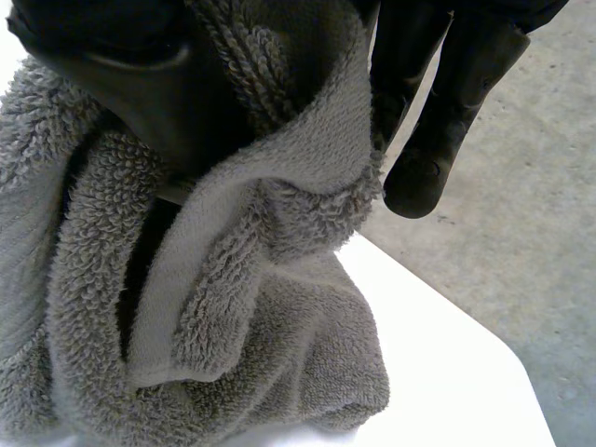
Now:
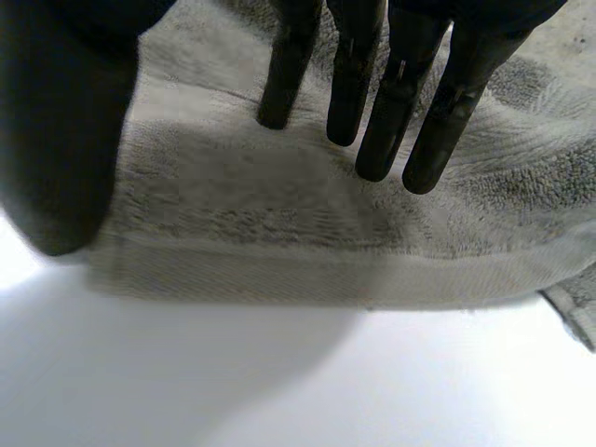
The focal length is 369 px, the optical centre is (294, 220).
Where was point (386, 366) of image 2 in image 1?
out of view
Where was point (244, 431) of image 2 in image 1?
out of view
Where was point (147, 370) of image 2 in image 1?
out of view
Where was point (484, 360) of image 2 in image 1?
out of view
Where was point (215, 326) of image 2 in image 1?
out of view
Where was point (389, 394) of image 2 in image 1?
out of view
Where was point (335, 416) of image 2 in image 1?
out of view
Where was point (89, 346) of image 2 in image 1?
out of view
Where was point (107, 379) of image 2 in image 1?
out of view
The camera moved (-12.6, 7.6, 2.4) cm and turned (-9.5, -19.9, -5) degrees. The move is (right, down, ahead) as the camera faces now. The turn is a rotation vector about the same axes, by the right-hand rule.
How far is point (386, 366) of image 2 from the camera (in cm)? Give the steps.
Match in image 1: out of view, so can't triangulate
Depth by eye ≈ 13.2 cm
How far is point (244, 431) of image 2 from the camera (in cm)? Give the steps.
Match in image 1: out of view, so can't triangulate
Depth by eye ≈ 11.1 cm
